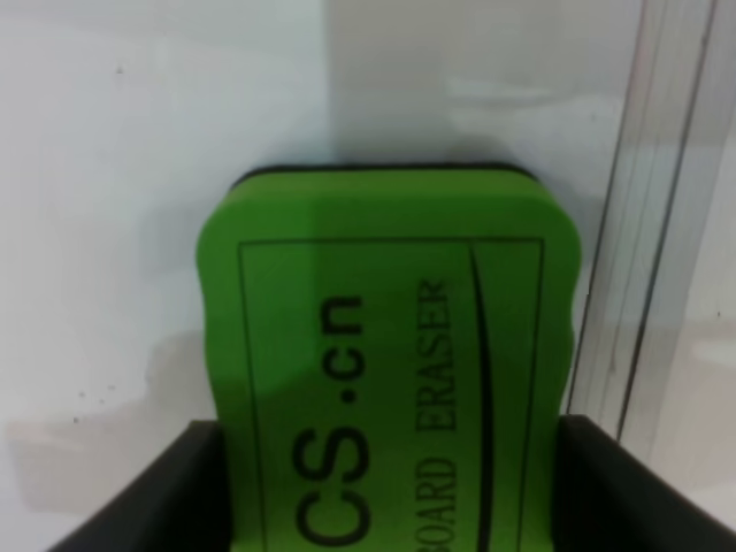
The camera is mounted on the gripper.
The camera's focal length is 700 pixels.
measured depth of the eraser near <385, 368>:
107 mm
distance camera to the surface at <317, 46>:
113 mm
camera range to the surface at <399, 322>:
104 mm
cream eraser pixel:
not found
